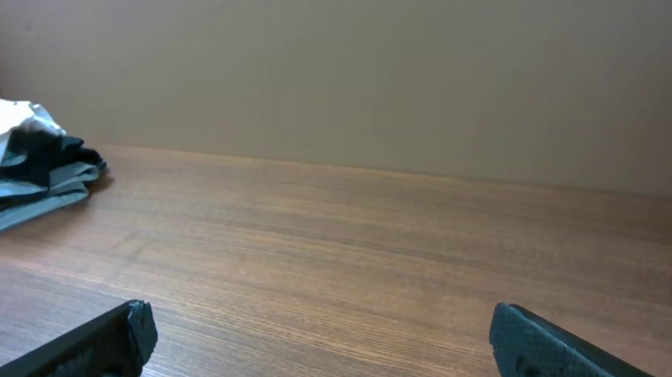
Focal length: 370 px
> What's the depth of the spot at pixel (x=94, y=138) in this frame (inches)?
31.2 in
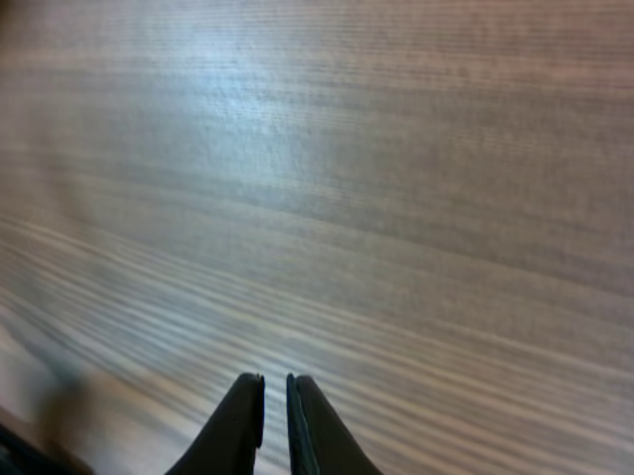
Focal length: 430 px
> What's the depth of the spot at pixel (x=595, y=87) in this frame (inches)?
7.8 in
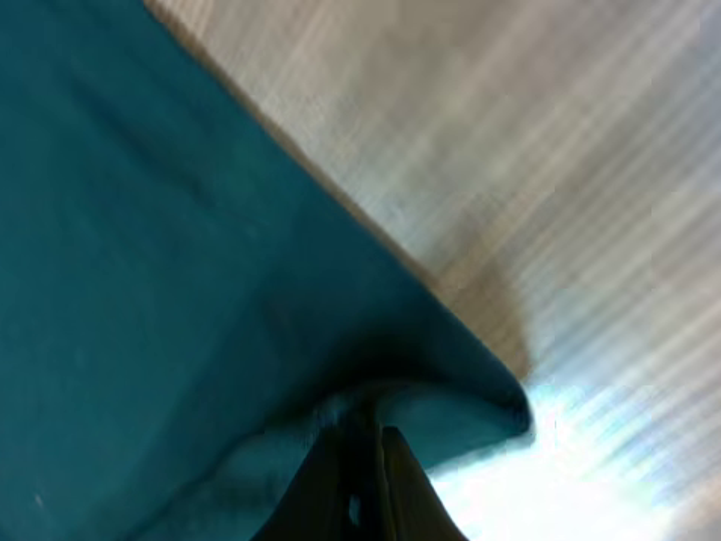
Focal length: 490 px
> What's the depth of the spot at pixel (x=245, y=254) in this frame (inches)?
7.5 in
